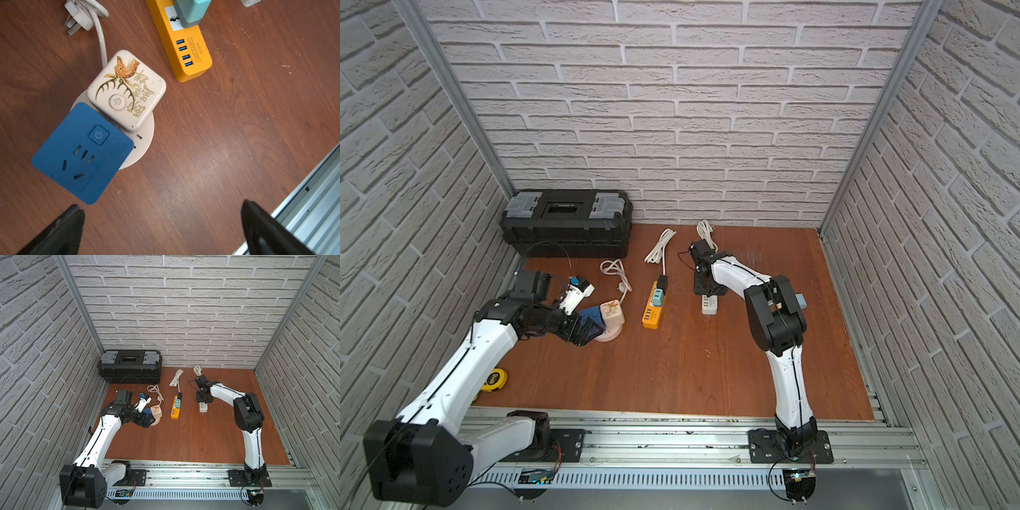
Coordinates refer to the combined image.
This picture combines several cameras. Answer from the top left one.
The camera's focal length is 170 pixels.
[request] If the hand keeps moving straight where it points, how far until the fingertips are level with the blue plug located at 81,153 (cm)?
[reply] Still 4.4 cm.
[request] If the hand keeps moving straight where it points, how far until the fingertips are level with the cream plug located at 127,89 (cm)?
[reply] Still 8.0 cm.
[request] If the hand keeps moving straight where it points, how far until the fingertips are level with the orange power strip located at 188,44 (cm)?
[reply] Still 18.9 cm.
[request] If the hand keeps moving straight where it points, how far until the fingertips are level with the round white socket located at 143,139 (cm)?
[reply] Still 10.6 cm.
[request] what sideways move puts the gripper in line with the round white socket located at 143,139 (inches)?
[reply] Around 1.1 in to the left.
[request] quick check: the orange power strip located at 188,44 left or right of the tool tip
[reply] I'd say right.
